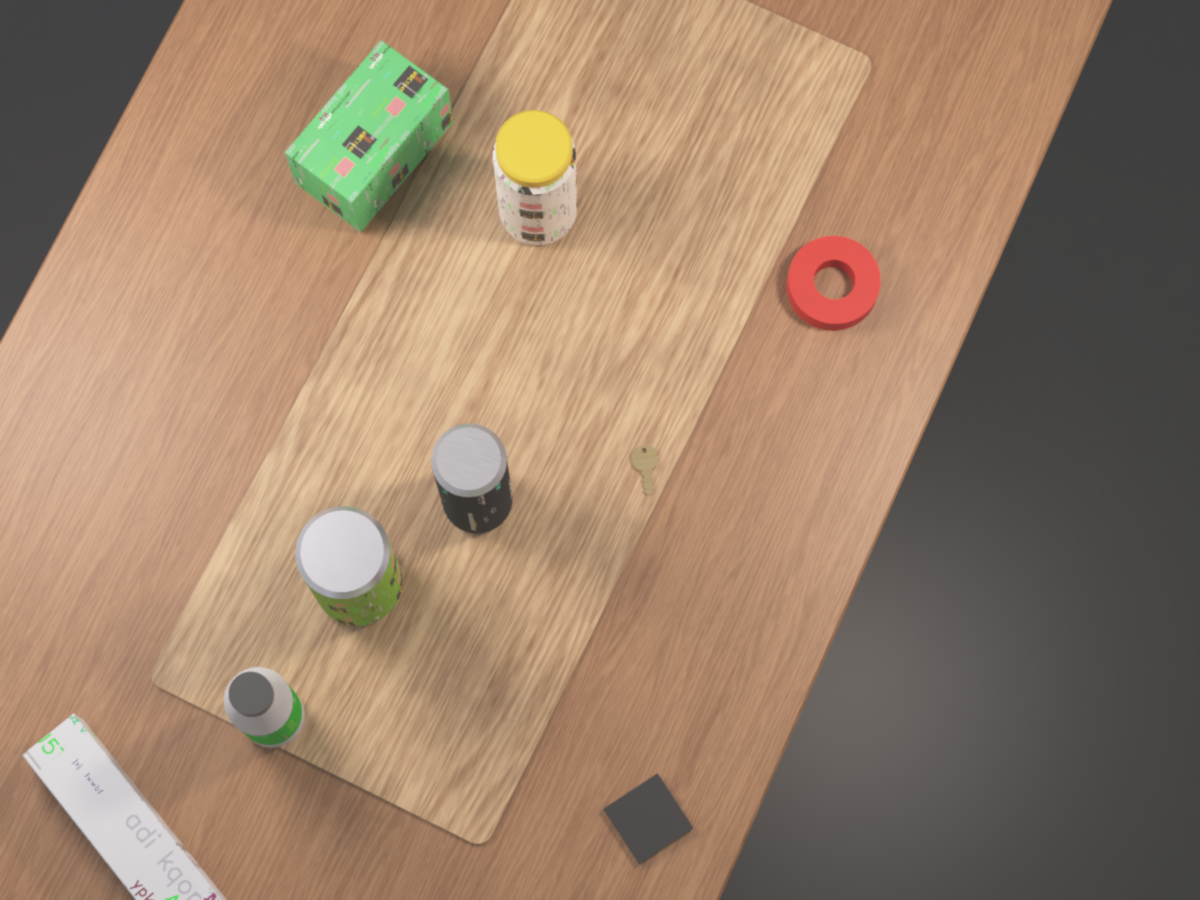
Q: Is the box at x=370, y=136 less than 0.81 metres from the camera?
A: No
Q: Has the can at x=472, y=478 got more than 0.7 metres of space between it and the camera?
A: Yes
Q: Camera-to-bottle at x=264, y=707 range in m? Leave out the unit.
A: 1.64
Q: Which is at less depth: pixel x=516, y=125 or pixel x=980, y=310?
A: pixel x=516, y=125
Q: What's the range from the camera to pixel x=493, y=466 in m? Leave out the unit.
A: 1.67
Q: Find the depth of pixel x=395, y=714. Report lengths in m. Leave out the unit.
A: 1.76
Q: The can at x=472, y=478 and the box at x=370, y=136: distance in m? Leave out the unit.
A: 0.30
